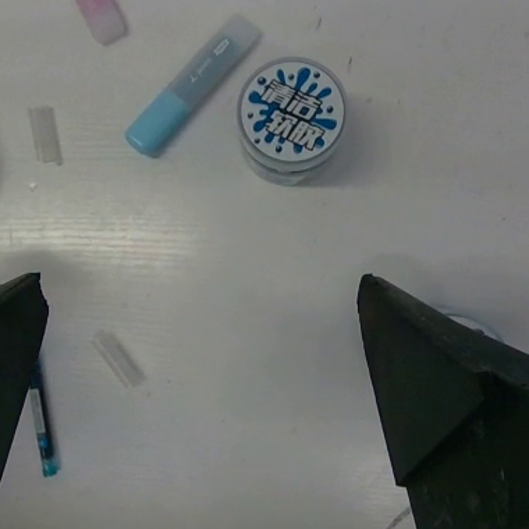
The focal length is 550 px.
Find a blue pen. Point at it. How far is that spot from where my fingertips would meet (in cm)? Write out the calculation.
Where the fingertips would meet: pixel (199, 289), depth ≈ 14.9 cm
Blue pen: pixel (167, 114), depth ≈ 37.2 cm
Forward = object depth - fingertip depth = 37.2 - 14.9 = 22.3 cm
Right of the fingertips ≈ -3.0 cm
Down from the fingertips ≈ -9.0 cm
Straight-line distance = √(forward² + right² + down²) = √(22.3² + (-3.0)² + (-9.0)²) = 24.2 cm
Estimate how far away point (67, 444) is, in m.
0.373
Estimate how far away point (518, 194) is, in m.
0.363
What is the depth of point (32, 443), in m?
0.375
